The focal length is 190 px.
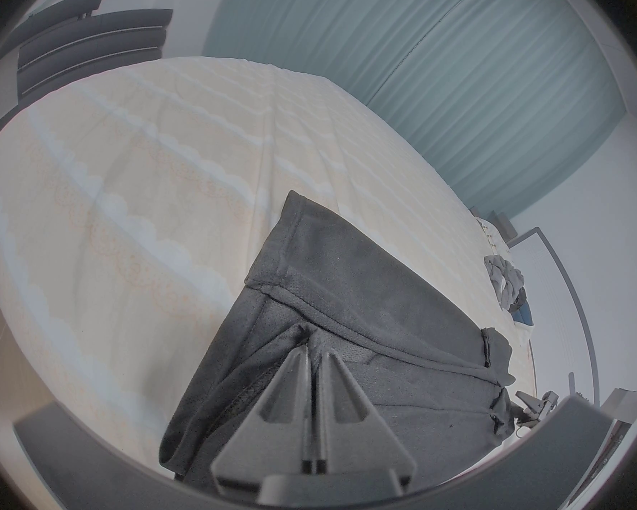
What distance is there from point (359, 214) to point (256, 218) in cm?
12.7

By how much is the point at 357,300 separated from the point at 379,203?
178 mm

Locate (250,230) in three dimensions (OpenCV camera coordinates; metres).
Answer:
(-0.048, -0.017, 0.125)

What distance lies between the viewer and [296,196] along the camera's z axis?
150 millimetres

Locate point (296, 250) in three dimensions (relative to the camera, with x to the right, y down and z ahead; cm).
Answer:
(-1.5, -0.3, 12.8)

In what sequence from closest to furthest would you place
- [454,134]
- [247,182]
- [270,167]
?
[247,182] → [270,167] → [454,134]

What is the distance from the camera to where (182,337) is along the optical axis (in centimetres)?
7.4

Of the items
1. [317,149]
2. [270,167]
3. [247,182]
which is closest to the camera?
[247,182]

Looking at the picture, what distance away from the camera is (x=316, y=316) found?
0.351ft

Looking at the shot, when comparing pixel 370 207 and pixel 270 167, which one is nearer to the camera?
pixel 270 167

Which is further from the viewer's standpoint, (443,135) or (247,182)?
(443,135)

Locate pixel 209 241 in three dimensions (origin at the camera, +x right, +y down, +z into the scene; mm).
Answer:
(-67, -8, 104)

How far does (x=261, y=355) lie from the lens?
0.283 ft

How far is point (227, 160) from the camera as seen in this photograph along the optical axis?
0.143m

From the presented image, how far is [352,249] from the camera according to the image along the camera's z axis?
15.9 centimetres

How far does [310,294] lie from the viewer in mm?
108

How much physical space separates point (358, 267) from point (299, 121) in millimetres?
257

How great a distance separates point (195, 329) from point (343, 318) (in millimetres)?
85

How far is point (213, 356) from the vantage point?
76 millimetres

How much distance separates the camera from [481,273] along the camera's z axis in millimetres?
481

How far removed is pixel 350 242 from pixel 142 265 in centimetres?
15.0

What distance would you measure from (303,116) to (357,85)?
1.325m

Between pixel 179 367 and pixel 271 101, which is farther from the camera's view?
pixel 271 101
